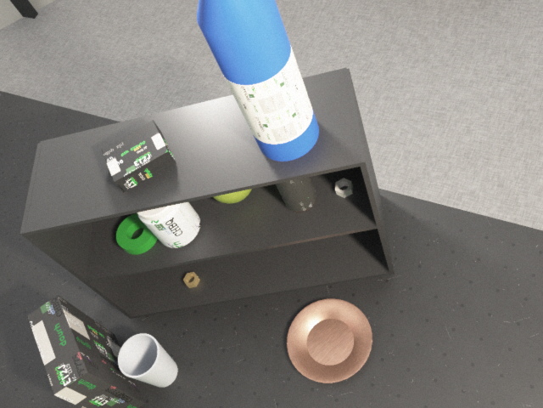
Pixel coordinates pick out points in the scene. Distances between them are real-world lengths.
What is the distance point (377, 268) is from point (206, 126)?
0.409 m

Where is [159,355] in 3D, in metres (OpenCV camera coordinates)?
(-0.187, 0.251, 1.011)

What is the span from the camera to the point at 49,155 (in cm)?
96.7

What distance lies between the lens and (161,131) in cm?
92.5

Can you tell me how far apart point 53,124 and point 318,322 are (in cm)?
89.1

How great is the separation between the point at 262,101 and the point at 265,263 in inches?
19.16

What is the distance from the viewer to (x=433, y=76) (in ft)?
8.040

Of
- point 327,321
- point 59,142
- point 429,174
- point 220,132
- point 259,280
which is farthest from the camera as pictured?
point 429,174

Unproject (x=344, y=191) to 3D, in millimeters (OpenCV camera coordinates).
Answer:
(117, -20, 967)

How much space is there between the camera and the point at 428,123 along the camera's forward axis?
2.338m

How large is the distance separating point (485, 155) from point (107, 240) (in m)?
1.569

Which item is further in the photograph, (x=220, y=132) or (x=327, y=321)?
(x=327, y=321)

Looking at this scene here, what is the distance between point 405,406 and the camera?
960 millimetres

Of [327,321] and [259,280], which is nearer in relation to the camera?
[327,321]

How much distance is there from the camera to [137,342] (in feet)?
3.457

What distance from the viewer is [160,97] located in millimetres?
2832

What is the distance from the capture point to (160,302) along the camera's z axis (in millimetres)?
1174
